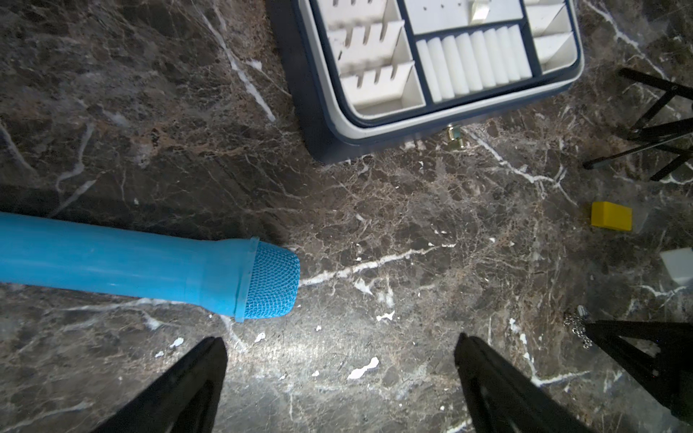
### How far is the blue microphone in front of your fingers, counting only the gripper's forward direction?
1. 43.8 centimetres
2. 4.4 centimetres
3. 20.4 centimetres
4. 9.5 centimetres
2

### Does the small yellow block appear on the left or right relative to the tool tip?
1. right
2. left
1

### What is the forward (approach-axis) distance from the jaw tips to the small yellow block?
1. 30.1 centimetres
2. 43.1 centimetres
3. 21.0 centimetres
3

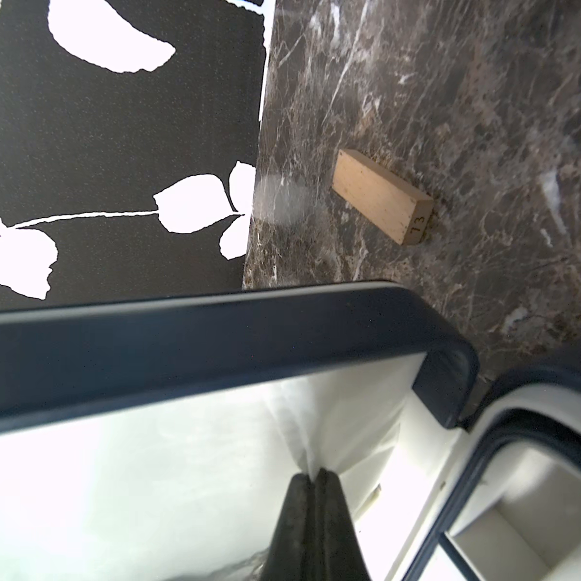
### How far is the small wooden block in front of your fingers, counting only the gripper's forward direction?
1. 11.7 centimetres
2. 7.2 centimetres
1

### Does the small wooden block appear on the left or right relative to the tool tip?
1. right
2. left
1

